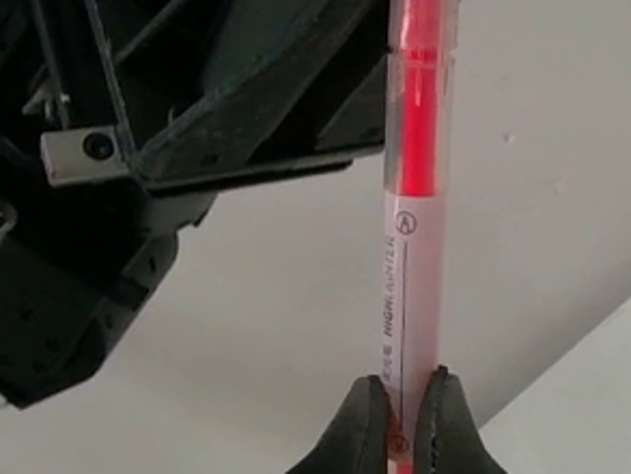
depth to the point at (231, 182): 7.9 inches
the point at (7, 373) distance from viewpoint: 12.7 inches
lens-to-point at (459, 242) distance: 28.8 inches
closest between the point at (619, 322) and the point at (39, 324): the point at (39, 324)
